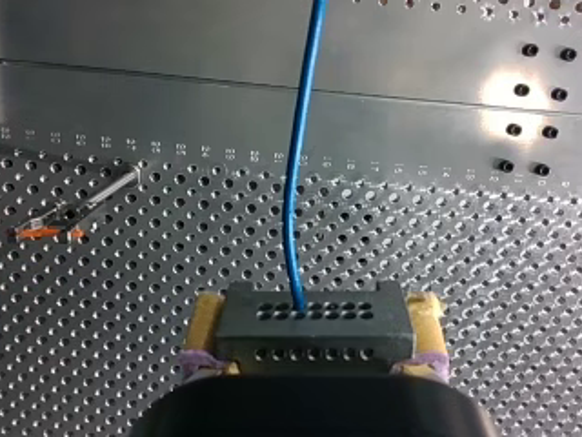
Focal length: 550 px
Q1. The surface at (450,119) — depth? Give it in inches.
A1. about 17 inches

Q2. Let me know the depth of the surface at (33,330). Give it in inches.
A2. about 20 inches

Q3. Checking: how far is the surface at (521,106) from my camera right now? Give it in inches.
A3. about 17 inches

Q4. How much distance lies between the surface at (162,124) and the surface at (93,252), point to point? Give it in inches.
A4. about 5 inches

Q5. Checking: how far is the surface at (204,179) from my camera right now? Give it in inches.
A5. about 18 inches

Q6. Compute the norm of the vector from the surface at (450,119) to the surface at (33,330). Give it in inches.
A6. about 16 inches

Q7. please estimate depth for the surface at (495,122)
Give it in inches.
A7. about 17 inches

